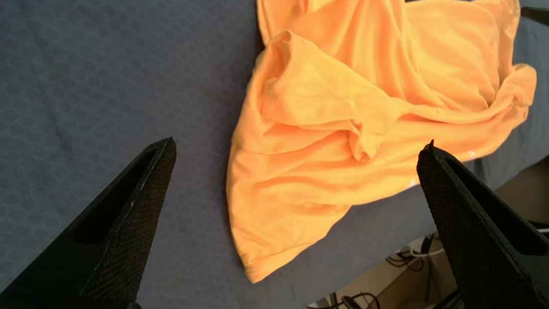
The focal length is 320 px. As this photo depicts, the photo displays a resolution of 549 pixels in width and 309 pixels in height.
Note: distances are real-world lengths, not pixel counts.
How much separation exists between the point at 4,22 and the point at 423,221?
455 mm

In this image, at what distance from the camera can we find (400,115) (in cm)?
33.5

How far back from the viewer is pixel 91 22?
7.05 inches

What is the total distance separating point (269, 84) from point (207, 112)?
1.87 inches

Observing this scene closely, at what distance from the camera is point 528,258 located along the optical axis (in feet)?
0.233

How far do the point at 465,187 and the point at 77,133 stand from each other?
0.620 ft

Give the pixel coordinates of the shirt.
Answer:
(351, 103)

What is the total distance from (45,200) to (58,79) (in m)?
0.067

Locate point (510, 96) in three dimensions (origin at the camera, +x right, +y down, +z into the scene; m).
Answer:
(0.334, -0.082, 0.455)

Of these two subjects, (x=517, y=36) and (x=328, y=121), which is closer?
(x=328, y=121)

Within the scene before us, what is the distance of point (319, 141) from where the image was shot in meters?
0.280

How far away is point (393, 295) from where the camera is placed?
127.1cm

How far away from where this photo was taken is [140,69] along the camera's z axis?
197mm

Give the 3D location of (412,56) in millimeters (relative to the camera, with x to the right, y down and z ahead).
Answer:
(149, -106, 351)

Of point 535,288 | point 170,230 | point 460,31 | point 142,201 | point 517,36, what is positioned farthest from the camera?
point 517,36

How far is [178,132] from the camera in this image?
0.704ft

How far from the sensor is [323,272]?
31.6 cm

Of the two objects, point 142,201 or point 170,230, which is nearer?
point 142,201
